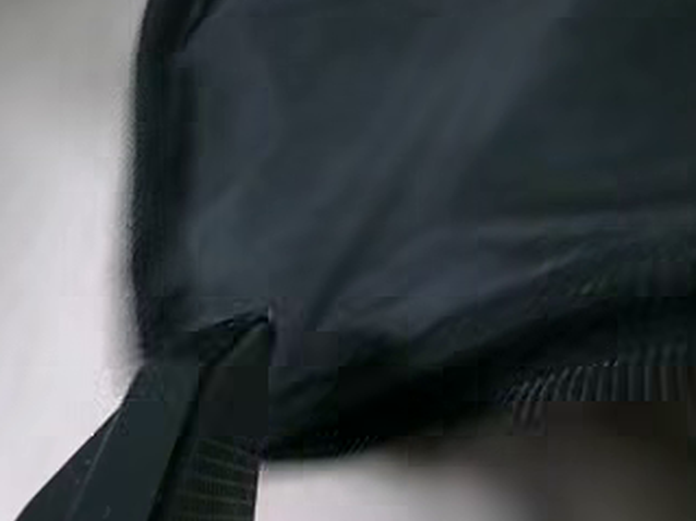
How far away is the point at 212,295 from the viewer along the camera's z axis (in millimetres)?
137

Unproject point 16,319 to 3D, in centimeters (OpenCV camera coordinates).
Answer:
(-7.3, 1.3, 19.5)

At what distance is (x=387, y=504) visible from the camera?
123 mm

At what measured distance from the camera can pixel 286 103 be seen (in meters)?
0.159

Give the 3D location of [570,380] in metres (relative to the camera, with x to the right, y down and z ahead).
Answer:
(0.024, 0.013, 0.090)

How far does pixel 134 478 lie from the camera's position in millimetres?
70

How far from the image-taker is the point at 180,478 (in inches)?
2.77

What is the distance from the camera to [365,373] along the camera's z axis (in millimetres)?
107

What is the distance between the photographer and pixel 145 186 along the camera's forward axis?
0.166 m

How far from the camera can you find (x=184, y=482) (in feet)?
0.232

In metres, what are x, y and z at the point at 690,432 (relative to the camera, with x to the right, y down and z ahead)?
(0.042, 0.021, 0.104)

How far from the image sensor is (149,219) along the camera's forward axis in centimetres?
16.0
